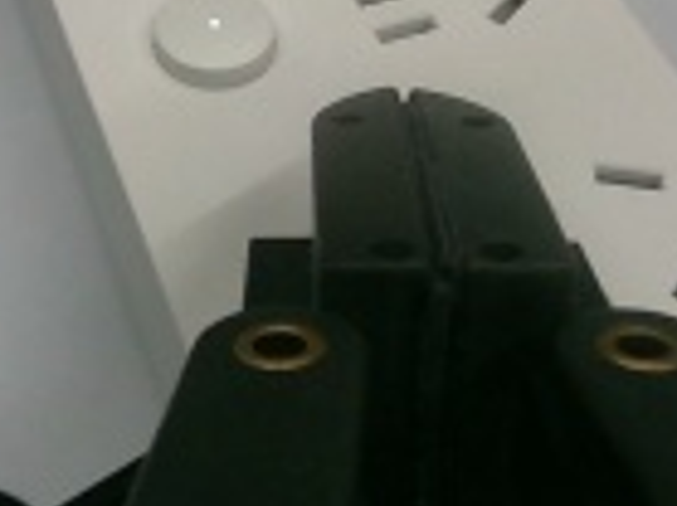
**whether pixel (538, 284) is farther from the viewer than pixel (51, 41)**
No.

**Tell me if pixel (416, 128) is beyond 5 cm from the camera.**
Yes.

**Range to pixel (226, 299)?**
10.3 cm.

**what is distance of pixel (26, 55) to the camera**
16.6 cm.

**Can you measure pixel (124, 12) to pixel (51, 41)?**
1.8 cm.

